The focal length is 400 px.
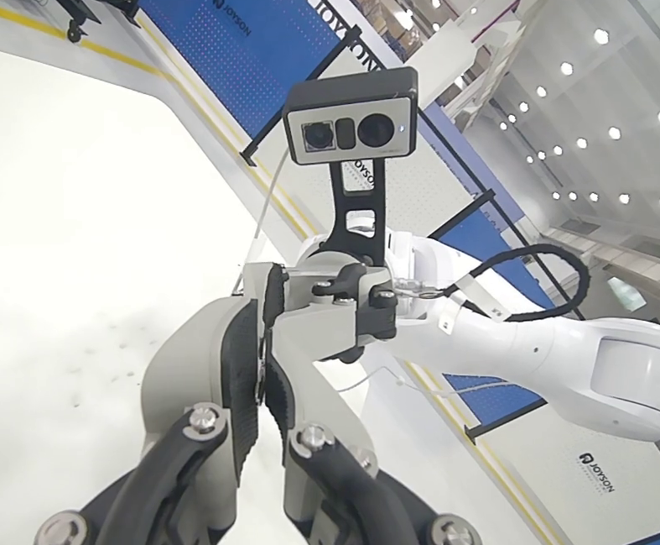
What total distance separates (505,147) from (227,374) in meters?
7.595

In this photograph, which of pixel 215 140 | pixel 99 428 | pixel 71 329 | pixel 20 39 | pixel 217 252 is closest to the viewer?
pixel 99 428

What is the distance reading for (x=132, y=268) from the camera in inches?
14.00

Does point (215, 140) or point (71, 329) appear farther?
point (215, 140)

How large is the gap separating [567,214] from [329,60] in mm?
5431

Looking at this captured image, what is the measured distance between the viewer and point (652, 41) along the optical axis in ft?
15.219

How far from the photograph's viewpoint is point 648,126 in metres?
5.468

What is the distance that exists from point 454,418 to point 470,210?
1749 mm

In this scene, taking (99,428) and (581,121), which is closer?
(99,428)

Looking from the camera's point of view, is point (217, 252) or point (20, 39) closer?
point (217, 252)

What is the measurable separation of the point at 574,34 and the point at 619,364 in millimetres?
6570

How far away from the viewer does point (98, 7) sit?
2776 mm

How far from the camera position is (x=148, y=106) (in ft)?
1.994

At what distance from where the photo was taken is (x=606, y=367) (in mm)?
402

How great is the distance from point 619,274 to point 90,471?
23.041 feet

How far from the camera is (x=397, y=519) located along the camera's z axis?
0.068 metres

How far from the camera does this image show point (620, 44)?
5081 mm

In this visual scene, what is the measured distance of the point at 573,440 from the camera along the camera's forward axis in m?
3.391

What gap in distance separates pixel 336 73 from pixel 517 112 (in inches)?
189.40

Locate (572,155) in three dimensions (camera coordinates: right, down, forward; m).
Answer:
(3.600, -1.713, 6.800)

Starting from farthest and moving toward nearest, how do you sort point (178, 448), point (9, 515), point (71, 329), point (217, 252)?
point (217, 252) > point (71, 329) > point (9, 515) > point (178, 448)

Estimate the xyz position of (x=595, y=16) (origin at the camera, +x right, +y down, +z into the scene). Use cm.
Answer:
(294.8, -284.5, 514.6)

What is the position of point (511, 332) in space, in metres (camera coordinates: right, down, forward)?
(0.165, 0.055, 0.389)
